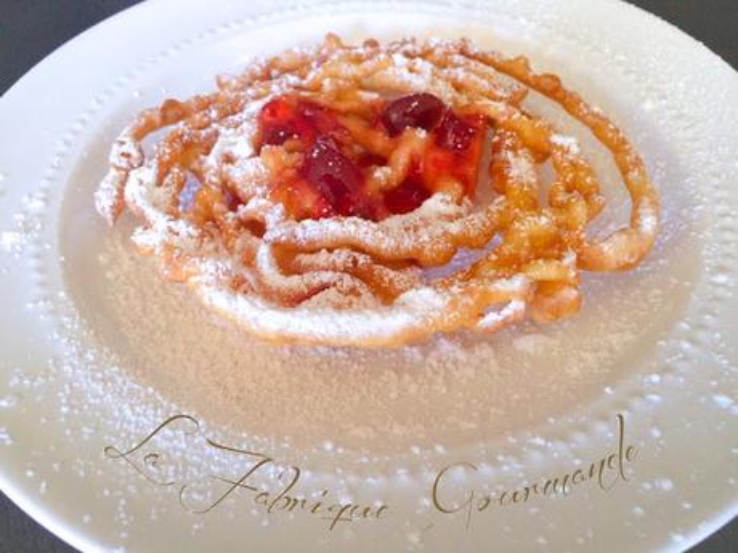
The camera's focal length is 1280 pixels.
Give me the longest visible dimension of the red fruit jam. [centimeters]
6.5 centimeters.
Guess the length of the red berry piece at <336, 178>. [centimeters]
2.4 centimeters.
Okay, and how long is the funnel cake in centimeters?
15.8 centimeters.
